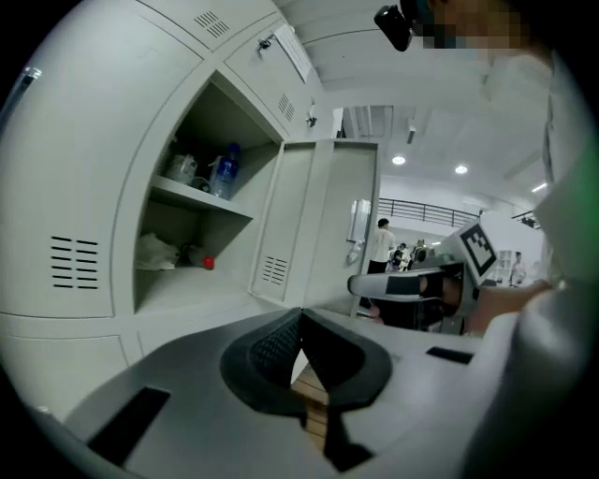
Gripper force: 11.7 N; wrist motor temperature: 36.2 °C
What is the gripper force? The gripper force is 11.7 N.
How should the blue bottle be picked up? Grip it gently around its body and keep it upright while lifting it clear of the shelf.
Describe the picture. A wide-angle view from a gripper shows an open pale metal locker with a few items inside, and people in a bright hall in the background.
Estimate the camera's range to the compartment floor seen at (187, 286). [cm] 27.2
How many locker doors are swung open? One locker door is swung open.
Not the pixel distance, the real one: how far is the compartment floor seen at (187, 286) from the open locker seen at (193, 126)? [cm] 45.0
